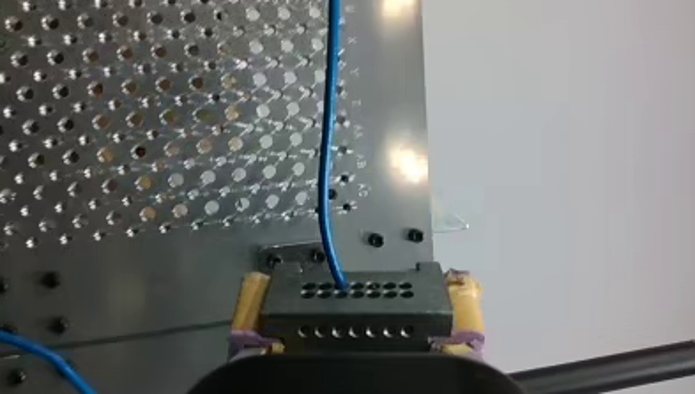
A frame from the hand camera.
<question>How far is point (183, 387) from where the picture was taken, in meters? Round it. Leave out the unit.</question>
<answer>0.36</answer>
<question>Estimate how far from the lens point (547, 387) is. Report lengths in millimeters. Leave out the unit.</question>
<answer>420</answer>
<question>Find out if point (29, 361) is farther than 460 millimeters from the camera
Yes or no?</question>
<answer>No</answer>
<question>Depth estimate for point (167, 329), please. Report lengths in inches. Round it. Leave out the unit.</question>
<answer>14</answer>
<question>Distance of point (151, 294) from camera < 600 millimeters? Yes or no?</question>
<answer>Yes</answer>
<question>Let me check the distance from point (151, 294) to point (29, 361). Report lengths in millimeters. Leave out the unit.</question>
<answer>86</answer>
